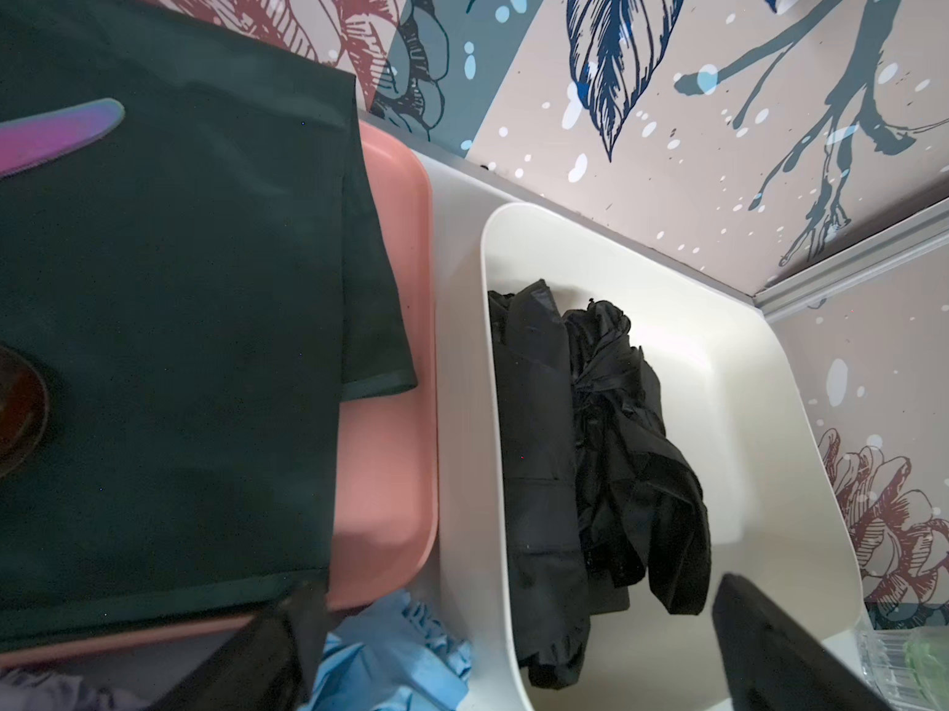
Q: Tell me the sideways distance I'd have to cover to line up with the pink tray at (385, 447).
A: Roughly 0.072 m to the left for the pink tray at (385, 447).
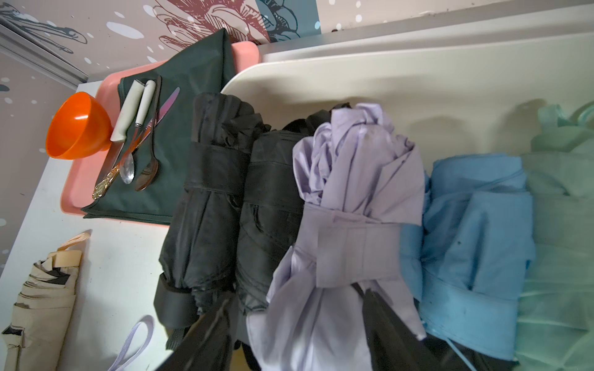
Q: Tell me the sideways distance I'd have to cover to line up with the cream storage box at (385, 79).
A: Roughly 0.077 m to the right for the cream storage box at (385, 79).
